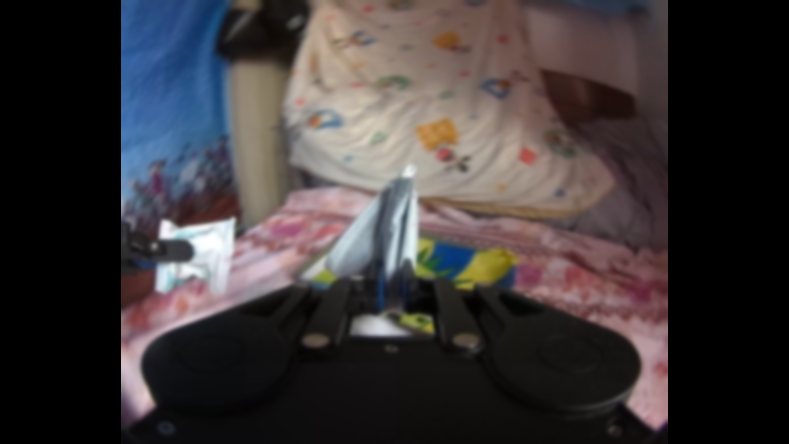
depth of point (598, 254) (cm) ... 48.2
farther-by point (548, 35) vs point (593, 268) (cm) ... 41.2
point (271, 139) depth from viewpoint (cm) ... 116.2
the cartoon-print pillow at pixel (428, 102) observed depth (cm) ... 81.2
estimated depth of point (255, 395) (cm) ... 3.8
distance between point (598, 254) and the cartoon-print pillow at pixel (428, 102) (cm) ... 70.7
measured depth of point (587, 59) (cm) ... 86.1
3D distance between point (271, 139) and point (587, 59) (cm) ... 174.8
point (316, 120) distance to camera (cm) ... 75.2
